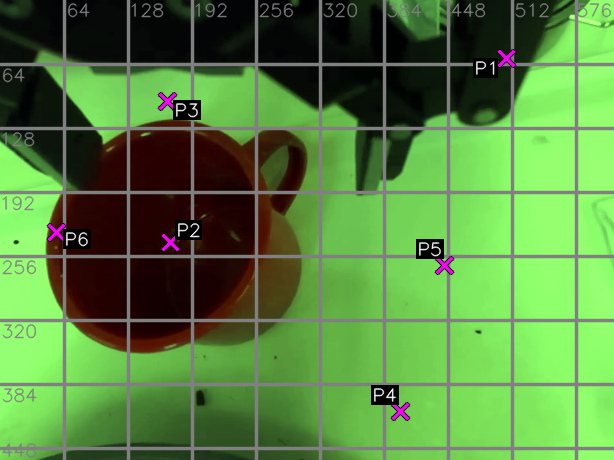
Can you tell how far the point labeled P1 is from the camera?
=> Around 89 millimetres.
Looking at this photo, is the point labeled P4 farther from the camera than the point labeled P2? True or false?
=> False.
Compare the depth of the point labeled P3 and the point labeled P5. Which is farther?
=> The point labeled P3.
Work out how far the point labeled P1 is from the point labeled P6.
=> Around 166 millimetres.
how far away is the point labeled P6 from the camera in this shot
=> Around 181 millimetres.
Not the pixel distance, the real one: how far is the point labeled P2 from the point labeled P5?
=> Around 143 millimetres.
